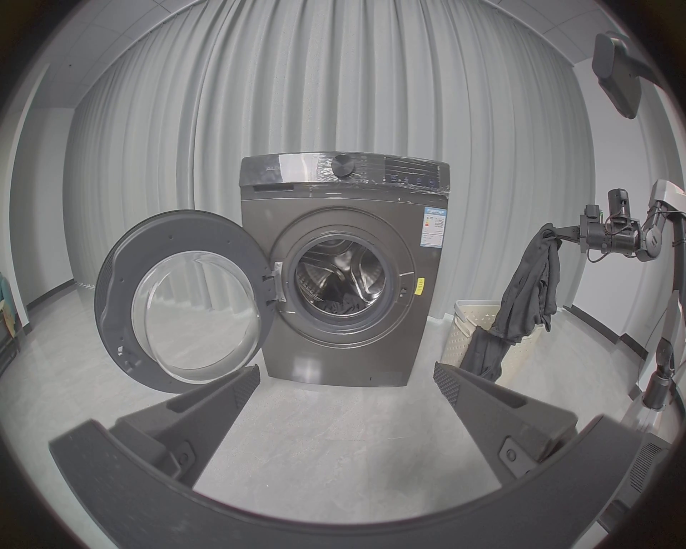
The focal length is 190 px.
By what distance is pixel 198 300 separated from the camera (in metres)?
1.17

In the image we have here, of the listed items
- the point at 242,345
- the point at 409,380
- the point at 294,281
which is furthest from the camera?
the point at 409,380

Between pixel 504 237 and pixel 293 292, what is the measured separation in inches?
53.30

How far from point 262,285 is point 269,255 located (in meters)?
0.10

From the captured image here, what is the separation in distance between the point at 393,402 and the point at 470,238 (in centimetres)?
105.4

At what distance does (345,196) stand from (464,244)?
1.00 metres

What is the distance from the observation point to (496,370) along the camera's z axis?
48.9cm

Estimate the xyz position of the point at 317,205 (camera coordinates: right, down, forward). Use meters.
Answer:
(-0.067, -0.182, 0.475)

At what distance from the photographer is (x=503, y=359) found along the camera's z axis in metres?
0.53

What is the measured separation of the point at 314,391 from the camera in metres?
0.69

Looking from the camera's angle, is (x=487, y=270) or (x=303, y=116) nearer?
(x=303, y=116)

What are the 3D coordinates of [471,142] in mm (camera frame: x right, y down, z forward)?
(785, -800, 829)

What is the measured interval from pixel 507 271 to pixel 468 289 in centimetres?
38.2

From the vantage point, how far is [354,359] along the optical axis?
25.36 inches

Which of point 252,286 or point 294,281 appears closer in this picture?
point 252,286

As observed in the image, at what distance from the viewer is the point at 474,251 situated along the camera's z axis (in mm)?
1048

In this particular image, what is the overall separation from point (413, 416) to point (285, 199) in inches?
34.35

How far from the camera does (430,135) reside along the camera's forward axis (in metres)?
0.82

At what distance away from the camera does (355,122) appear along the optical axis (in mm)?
813

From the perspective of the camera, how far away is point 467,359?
53.8 centimetres

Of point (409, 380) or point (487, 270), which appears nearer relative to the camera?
point (409, 380)

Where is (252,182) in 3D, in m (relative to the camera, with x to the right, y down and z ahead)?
(-0.251, -0.253, 0.450)

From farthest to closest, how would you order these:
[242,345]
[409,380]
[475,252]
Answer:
1. [475,252]
2. [409,380]
3. [242,345]
